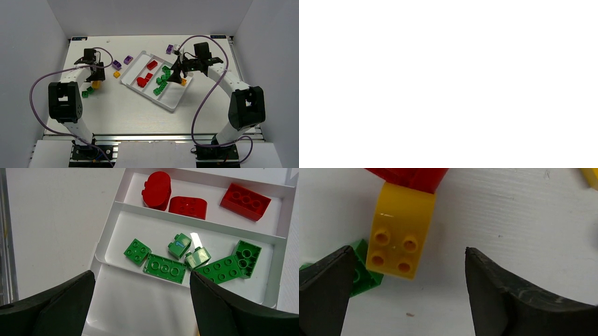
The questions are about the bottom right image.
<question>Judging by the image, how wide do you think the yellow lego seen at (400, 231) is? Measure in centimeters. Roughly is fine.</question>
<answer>3cm</answer>
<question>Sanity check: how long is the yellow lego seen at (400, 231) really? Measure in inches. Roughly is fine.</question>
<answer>2in</answer>
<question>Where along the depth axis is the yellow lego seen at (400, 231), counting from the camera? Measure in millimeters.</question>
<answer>150mm</answer>
